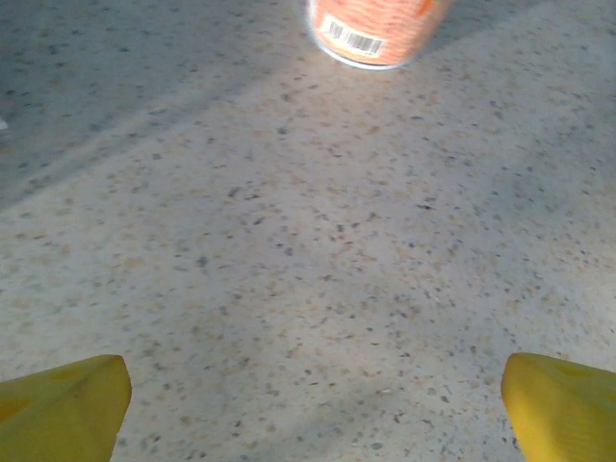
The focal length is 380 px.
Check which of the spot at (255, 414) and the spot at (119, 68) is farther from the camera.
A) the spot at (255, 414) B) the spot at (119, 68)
B
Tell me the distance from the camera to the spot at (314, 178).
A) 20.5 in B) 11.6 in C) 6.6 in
C
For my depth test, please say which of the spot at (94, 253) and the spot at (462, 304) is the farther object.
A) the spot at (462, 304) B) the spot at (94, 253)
A
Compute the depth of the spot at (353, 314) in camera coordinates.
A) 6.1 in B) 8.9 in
A
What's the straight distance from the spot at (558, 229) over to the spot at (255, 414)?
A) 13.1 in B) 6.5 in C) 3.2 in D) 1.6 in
B
